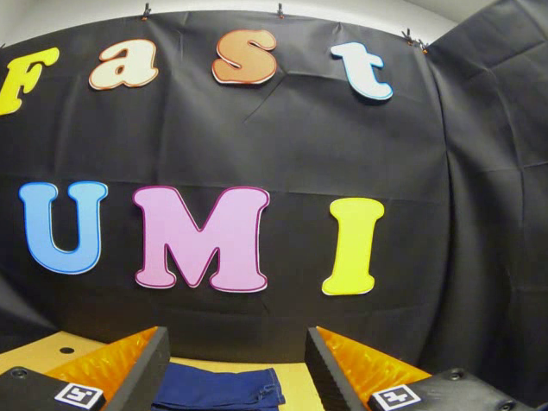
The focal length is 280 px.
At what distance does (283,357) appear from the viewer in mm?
730

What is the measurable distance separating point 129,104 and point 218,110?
10.53 inches

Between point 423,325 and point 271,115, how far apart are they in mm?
906

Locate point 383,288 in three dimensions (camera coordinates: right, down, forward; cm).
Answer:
(33.3, 27.6, 74.3)

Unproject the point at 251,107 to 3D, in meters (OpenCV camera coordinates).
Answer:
(-0.056, -0.312, 0.729)

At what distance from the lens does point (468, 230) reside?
28.50 inches

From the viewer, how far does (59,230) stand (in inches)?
24.50

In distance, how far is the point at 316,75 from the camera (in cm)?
76.2

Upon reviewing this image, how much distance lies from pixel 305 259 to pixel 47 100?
1.002 metres

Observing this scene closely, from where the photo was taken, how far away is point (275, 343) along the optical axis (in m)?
0.719

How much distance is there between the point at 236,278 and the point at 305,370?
1.327 feet

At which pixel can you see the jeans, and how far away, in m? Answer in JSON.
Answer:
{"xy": [216, 395], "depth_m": 0.494}

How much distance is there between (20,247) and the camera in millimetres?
595

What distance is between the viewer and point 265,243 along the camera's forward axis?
708mm

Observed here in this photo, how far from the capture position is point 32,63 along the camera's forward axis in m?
0.601
